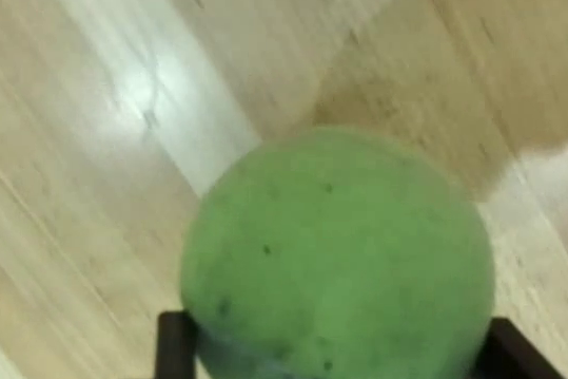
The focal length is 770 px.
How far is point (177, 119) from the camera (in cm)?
20.6
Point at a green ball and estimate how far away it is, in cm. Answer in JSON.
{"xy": [336, 275], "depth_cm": 13.8}
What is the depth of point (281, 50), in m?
0.187
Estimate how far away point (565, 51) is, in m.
0.168
